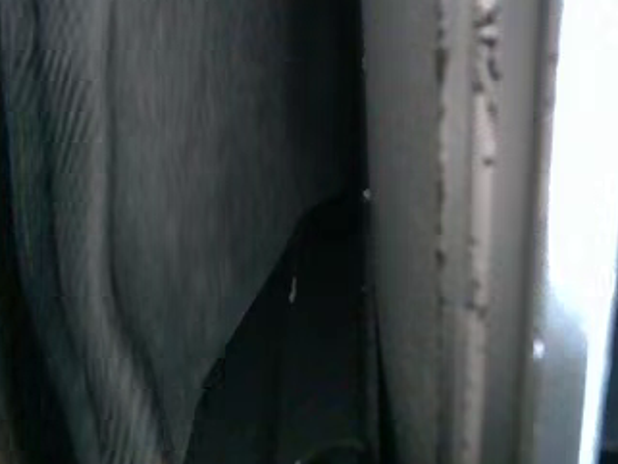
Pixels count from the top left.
the spot at pixel (185, 110) distance from the spot at pixel (355, 293) (centimeters): 2.6
estimated depth of the spot at pixel (185, 110) (centimeters): 7.9
the spot at pixel (260, 326) ↔ the spot at pixel (112, 112) distance (centimeters): 2.6
viewer distance to the spot at pixel (260, 326) (centimeters): 7.0
depth reading for the spot at pixel (112, 112) (centimeters): 7.7
the spot at pixel (168, 274) z-depth (centimeters): 8.6
camera-to-spot at pixel (76, 314) distance (centimeters): 8.6
the spot at pixel (355, 293) depth (from camera) (centimeters): 7.1
